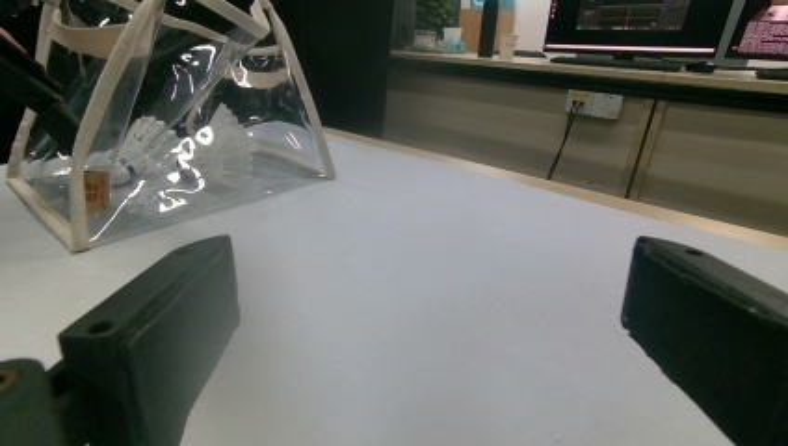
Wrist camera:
To fit around the white feather shuttlecock at <218, 162>, the fingers should spread 6.3 cm.
From the camera's viewpoint, the closer of the white feather shuttlecock at <218, 162> and the bag is the bag.
A string stretched from the white feather shuttlecock at <218, 162> to the bag at <175, 69> would measure 8.8 cm.
